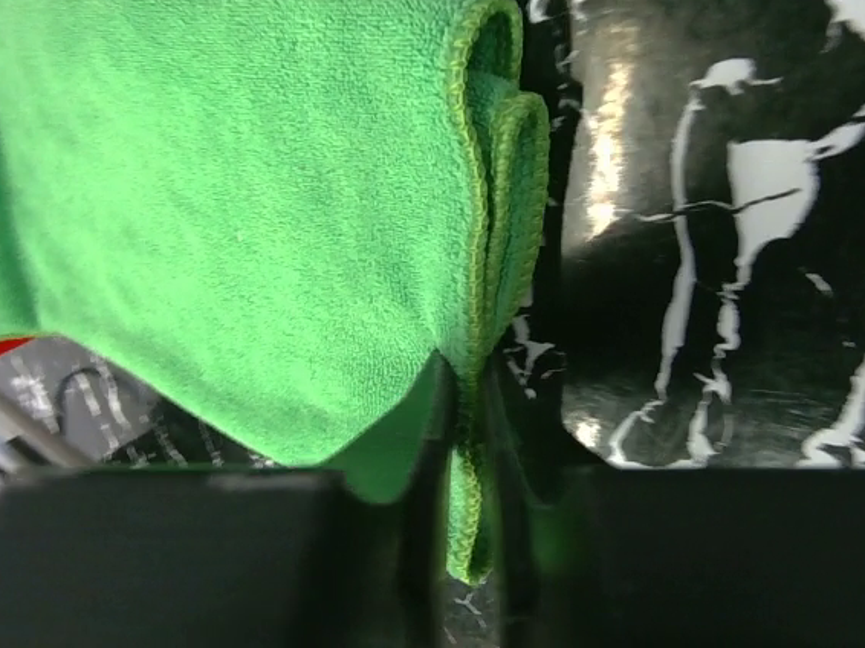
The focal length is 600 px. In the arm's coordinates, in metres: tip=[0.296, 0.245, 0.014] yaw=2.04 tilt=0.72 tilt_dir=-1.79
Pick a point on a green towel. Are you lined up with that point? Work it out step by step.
Green towel: pixel (263, 184)
Spot straight below the gripper: (481, 356)
Offset right in the image ≈ -0.055 m
Offset up in the image ≈ 0.041 m
Image right, in the arm's axes = (cos(yaw), sin(yaw)) = (cos(2.04), sin(2.04)) = (-0.452, 0.892)
Image up, in the arm's axes = (-sin(yaw), cos(yaw)) = (-0.892, -0.452)
Move = offset right * image right + offset up * image up = -0.055 * (-0.452, 0.892) + 0.041 * (-0.892, -0.452) = (-0.012, -0.068) m
Target = tip + move = (0.296, 0.245) + (-0.012, -0.068) = (0.284, 0.177) m
Distance to move = sqrt((-0.012)^2 + (-0.068)^2) = 0.069 m
Lined up (within 0.02 m)? 0.069 >= 0.02, so no
